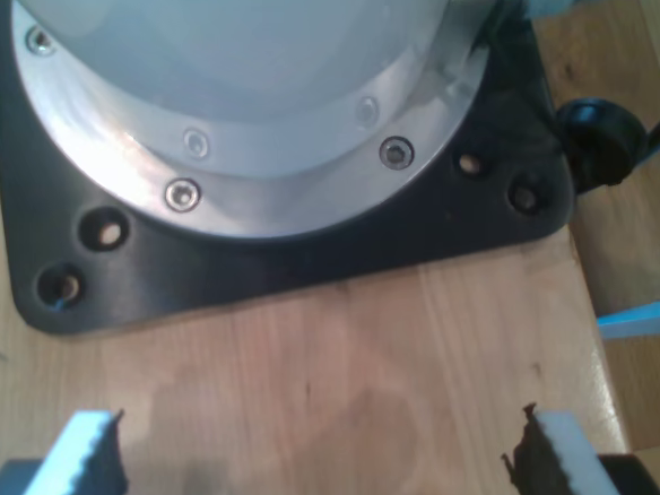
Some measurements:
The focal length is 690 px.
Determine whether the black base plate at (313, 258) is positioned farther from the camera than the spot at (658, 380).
nope
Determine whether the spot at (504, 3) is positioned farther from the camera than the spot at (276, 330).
nope
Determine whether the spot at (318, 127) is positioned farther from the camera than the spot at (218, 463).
nope
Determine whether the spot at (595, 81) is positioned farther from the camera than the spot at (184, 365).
yep
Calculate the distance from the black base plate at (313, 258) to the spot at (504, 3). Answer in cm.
7.1
